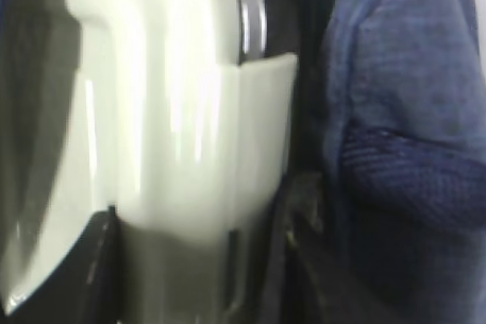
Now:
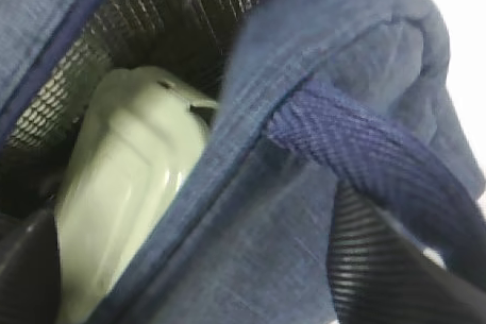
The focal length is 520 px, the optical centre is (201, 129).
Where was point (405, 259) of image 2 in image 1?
on the gripper
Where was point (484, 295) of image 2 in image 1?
on the gripper
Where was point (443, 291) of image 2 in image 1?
on the gripper
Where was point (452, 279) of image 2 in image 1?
on the gripper
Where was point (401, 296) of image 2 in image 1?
on the gripper
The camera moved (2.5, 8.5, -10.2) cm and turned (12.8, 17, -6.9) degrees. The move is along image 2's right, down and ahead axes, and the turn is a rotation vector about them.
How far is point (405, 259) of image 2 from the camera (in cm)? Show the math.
Match in image 1: it moves with the camera, so can't triangulate
Depth by eye ≈ 9.1 cm
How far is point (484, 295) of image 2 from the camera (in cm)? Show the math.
Match in image 1: it moves with the camera, so can't triangulate
Depth by eye ≈ 8.2 cm
